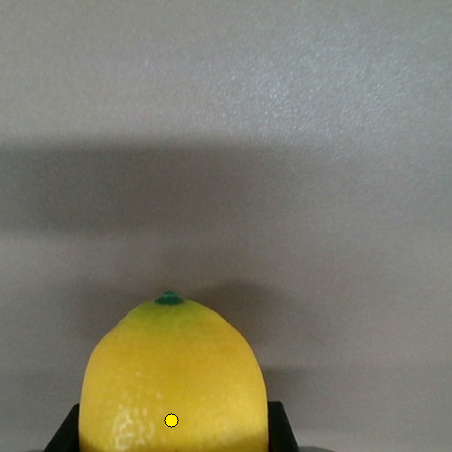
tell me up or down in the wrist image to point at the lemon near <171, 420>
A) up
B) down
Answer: A
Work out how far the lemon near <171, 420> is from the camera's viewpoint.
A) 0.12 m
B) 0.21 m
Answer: A
